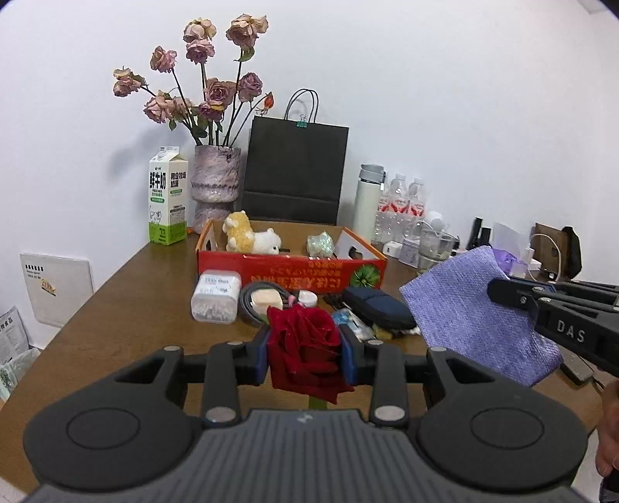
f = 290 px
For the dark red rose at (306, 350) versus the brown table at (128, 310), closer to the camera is the dark red rose.
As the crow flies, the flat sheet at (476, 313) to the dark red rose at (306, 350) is 17.4 cm.
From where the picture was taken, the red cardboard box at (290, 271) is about 46.8 cm away.
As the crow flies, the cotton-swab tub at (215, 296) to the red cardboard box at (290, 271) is 14.2 cm.
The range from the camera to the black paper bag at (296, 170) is 71.1 cm.
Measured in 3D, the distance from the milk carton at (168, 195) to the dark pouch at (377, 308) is 50.4 cm.
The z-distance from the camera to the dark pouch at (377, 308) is 38.3 cm.
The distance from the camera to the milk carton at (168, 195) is 59.2 cm.
